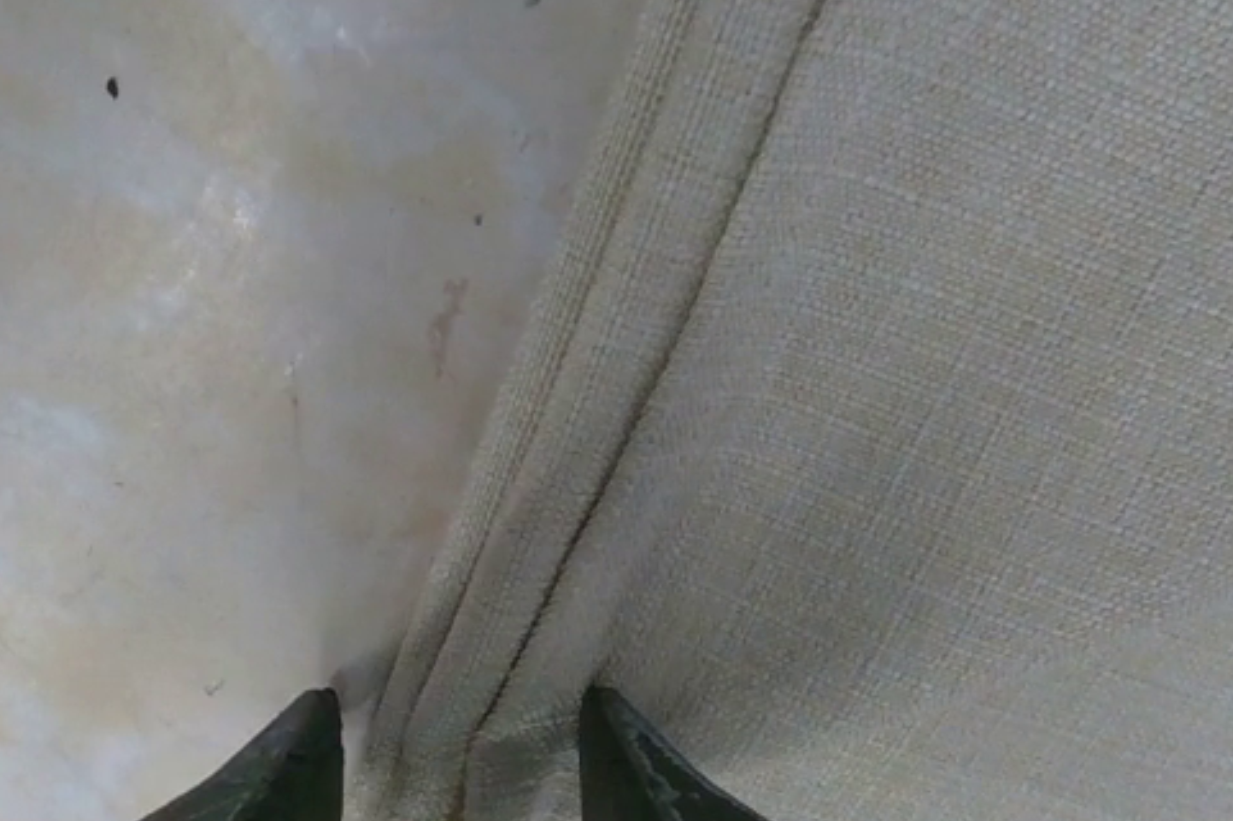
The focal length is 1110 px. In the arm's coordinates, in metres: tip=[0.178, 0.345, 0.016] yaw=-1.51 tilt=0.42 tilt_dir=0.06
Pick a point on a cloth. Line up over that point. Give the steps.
Cloth: pixel (1021, 483)
Where the gripper would land: (460, 707)
Gap right in the image: about 0.068 m
Gap up in the image: about 0.033 m
Image right, in the arm's axes = (cos(yaw), sin(yaw)) = (cos(-1.51), sin(-1.51)) = (0.061, -0.998)
Image up, in the arm's axes = (-sin(yaw), cos(yaw)) = (0.998, 0.061)
Move = gap right * image right + gap up * image up = 0.068 * (0.061, -0.998) + 0.033 * (0.998, 0.061) = (0.037, -0.066) m
New position = tip + move = (0.178, 0.345) + (0.037, -0.066) = (0.215, 0.279) m
Length of the move = sqrt(0.037^2 + (-0.066)^2) = 0.076 m
Lined up before moving (within 0.02 m)? 0.076 >= 0.02, so no
